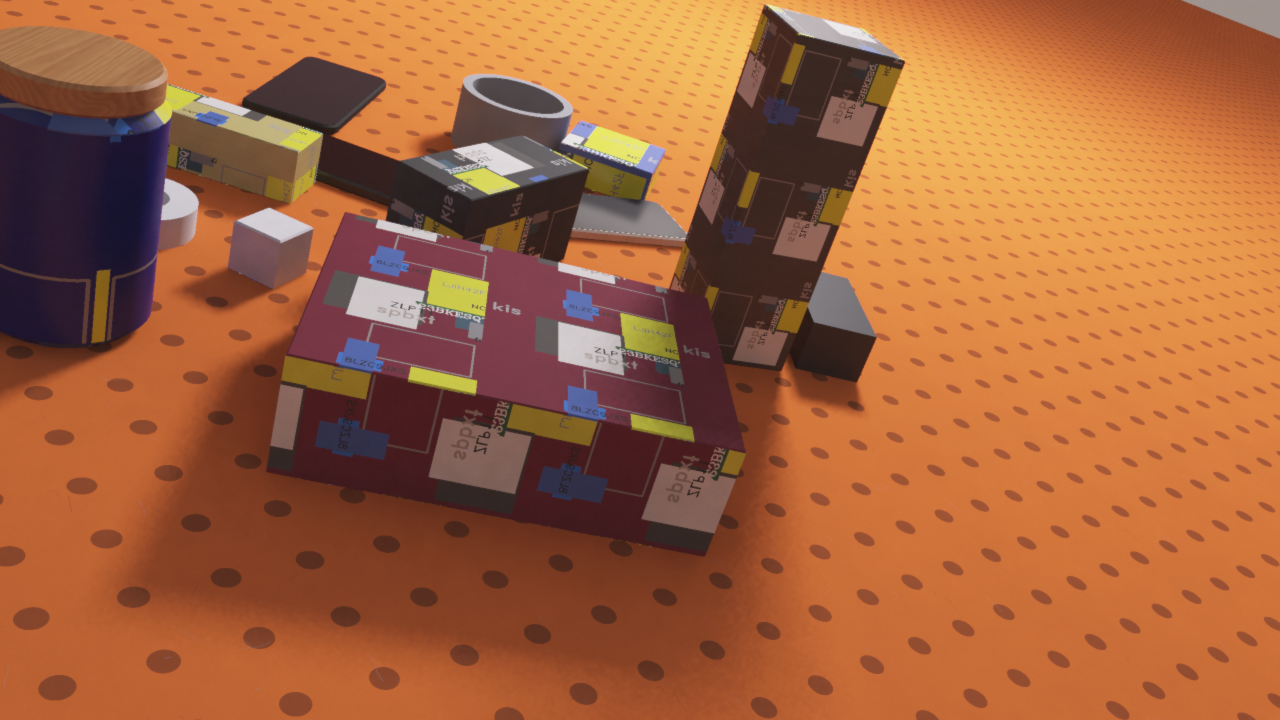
Compute the depth of the box at (783, 178) in camera coordinates.

About 0.684 m.

Figure out whether the jar at (79, 184) or the phone at (316, 94) is nearer the camera.

The jar, it seems.

Tell me the distance between the camera and the cube at (270, 248).

Close to 0.651 m.

Camera-to-spot at pixel (43, 202) range?

I'd say 0.514 m.

I'd like the distance from the camera to the spot at pixel (200, 445).

I'd say 0.525 m.

In three-dimensional space, how far apart are the jar at (79, 184) and the phone at (316, 94)?

Roughly 0.437 m in a straight line.

